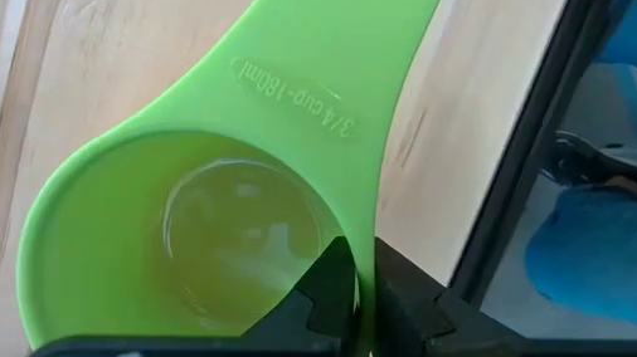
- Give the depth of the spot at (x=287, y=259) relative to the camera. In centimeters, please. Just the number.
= 13.5
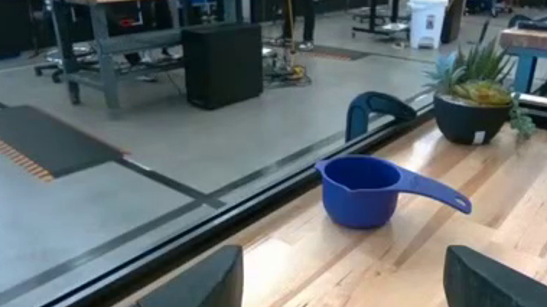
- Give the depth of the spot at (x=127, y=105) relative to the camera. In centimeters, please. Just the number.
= 387.3
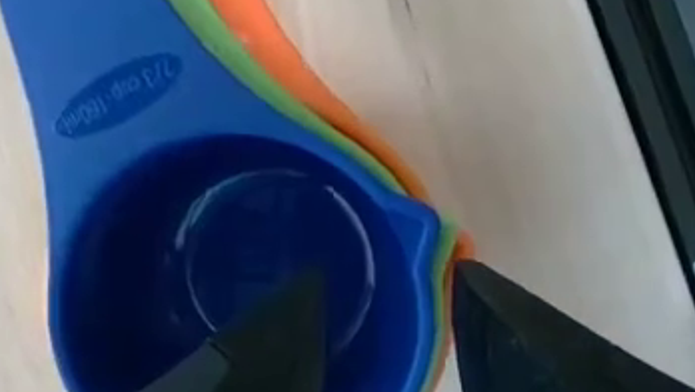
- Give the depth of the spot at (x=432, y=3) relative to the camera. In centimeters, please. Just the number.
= 18.0
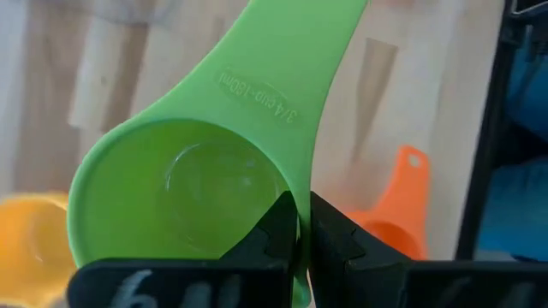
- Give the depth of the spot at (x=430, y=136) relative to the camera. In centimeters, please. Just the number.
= 26.2
